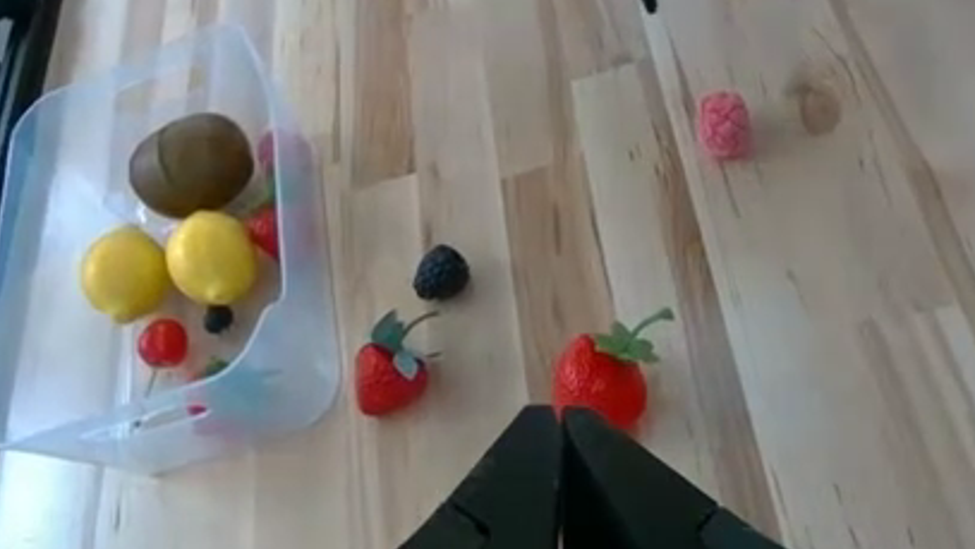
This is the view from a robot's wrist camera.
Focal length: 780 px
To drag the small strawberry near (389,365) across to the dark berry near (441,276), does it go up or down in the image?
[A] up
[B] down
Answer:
A
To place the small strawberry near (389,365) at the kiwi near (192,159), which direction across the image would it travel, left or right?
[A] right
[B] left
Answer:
B
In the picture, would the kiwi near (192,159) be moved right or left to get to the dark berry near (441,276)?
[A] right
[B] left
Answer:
A
